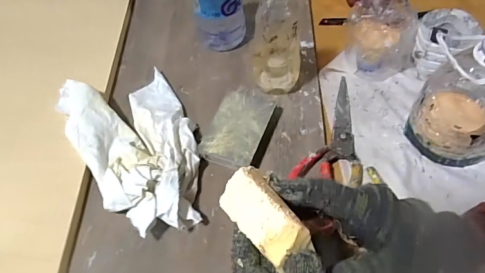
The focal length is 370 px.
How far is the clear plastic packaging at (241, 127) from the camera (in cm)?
47.6
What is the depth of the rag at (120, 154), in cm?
45.6
